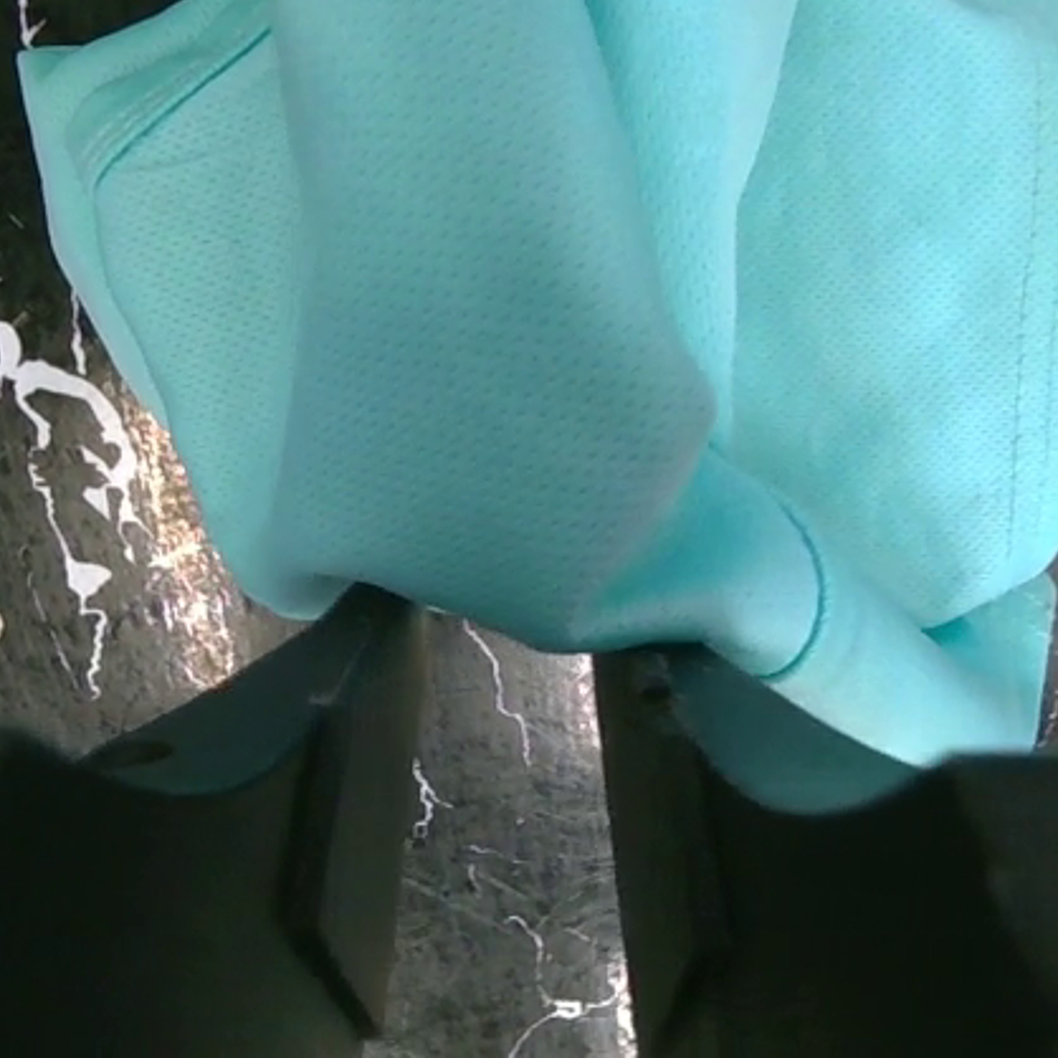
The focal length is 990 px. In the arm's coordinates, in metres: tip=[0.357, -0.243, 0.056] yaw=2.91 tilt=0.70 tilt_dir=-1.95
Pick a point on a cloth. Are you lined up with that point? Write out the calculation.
Cloth: pixel (593, 249)
Going straight down, the gripper lands at: (507, 588)
Offset right in the image ≈ 0.004 m
Offset up in the image ≈ 0.049 m
Image right, in the arm's axes = (cos(yaw), sin(yaw)) = (cos(2.91), sin(2.91)) = (-0.973, 0.230)
Image up, in the arm's axes = (-sin(yaw), cos(yaw)) = (-0.230, -0.973)
Move = offset right · image right + offset up · image up = 0.004 · (-0.973, 0.230) + 0.049 · (-0.230, -0.973) = (-0.015, -0.047) m
Goal = tip + move = (0.357, -0.243) + (-0.015, -0.047) = (0.342, -0.290) m
Distance to move = √((-0.015)² + (-0.047)²) = 0.049 m
Lined up (within 0.02 m)? 0.049 ≥ 0.02, so no
